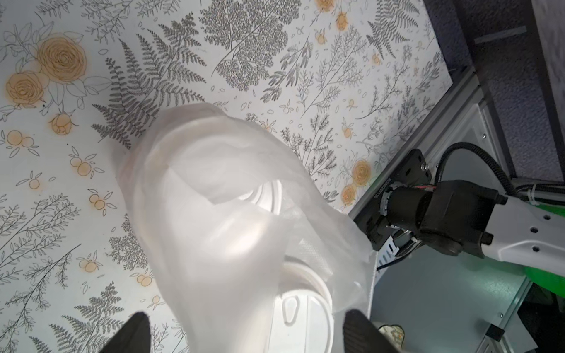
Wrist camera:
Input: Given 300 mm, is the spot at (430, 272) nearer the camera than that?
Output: no
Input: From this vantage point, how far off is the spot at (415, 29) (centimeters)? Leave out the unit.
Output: 48.8
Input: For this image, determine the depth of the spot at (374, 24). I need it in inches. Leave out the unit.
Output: 17.2
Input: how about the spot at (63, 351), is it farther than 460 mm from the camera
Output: no
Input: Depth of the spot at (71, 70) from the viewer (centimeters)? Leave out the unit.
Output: 23.6
